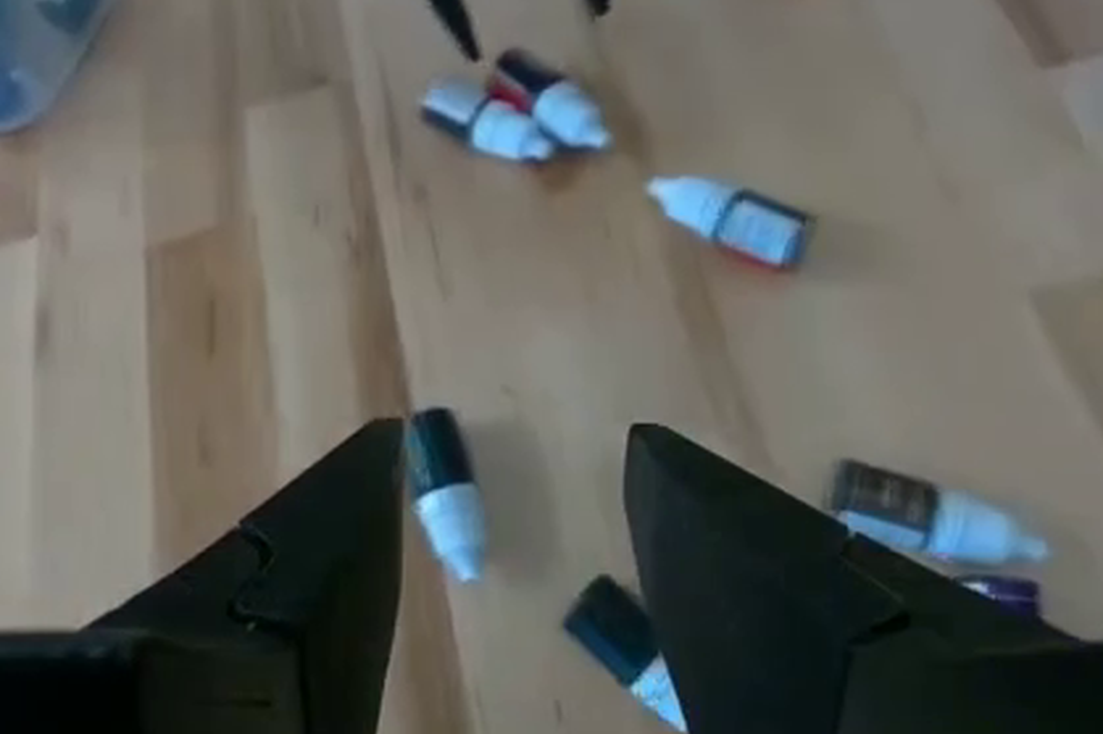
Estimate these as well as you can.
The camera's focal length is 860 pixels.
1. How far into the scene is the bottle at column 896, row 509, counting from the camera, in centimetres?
21.4
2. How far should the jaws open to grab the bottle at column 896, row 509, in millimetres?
17
